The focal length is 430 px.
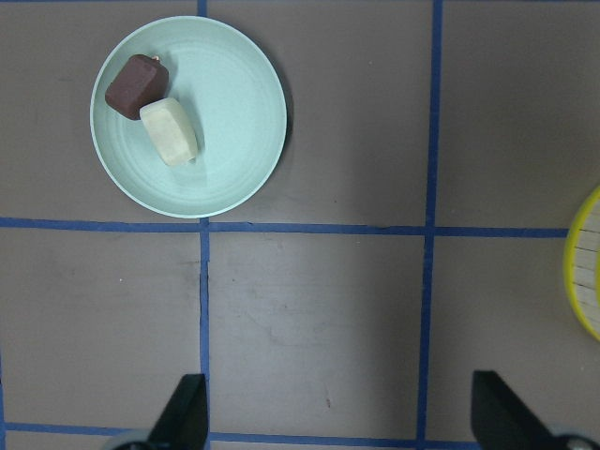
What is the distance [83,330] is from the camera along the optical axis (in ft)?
1.60

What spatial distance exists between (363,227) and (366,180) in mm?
50

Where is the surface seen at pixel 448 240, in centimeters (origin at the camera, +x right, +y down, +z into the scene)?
(15.4, 1.7, 46.1)

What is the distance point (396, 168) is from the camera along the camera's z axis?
1.498 ft

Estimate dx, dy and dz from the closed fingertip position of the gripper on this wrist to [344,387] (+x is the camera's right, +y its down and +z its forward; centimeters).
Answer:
(3.3, 12.3, 32.0)

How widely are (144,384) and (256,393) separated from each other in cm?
12.7

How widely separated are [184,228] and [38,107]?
203 millimetres

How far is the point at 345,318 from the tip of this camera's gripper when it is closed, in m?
0.32

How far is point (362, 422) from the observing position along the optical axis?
19.05 inches

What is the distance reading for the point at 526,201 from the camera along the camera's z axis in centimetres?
45.4

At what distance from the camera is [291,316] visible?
47.6 cm

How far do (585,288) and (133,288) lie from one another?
0.47m

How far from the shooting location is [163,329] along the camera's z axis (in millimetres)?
483

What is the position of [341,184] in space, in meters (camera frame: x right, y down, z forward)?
(0.040, -0.043, 0.460)

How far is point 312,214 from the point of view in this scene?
0.47 metres

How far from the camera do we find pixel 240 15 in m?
0.45

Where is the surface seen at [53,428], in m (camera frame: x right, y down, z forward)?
(-0.290, 0.238, 0.500)

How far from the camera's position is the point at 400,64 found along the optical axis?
0.45 metres

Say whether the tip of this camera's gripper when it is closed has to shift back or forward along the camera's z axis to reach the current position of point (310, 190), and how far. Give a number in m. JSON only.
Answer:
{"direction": "forward", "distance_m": 0.302}

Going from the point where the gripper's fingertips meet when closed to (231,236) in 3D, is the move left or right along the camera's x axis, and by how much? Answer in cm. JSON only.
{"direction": "left", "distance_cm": 9.1}

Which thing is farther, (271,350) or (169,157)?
(271,350)

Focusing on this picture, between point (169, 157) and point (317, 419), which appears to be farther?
point (317, 419)

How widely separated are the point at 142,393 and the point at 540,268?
0.46 meters

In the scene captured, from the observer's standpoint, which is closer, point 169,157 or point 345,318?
point 169,157

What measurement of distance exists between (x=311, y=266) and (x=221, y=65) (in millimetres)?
232
